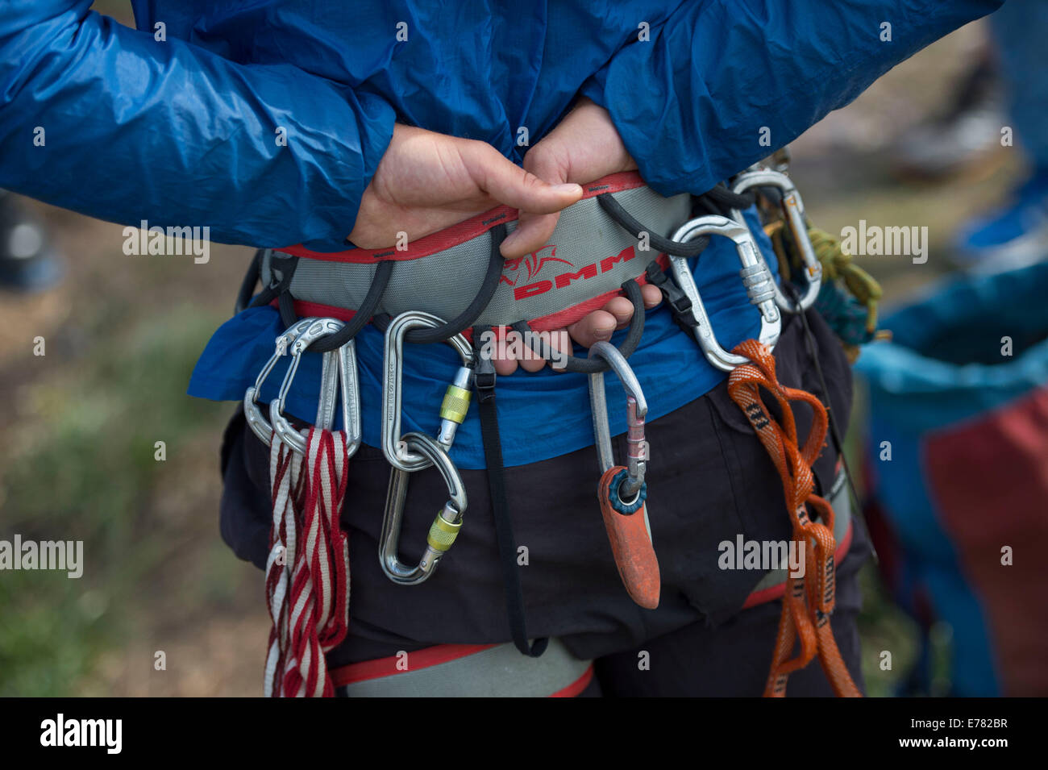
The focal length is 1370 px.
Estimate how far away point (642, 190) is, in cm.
86.2
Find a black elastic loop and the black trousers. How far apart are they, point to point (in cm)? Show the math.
Black elastic loop: at (501, 502), depth ~ 85.4 cm
Black trousers: at (577, 548), depth ~ 87.8 cm
Gap across the image ~ 5.8 cm
Depth gap = 87.8 - 85.4 = 2.4 cm
Straight-line distance = sqrt(gap across the image**2 + depth gap**2) = sqrt(5.8**2 + 2.4**2) = 6.3 cm
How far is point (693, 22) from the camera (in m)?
0.834
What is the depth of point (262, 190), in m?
0.782
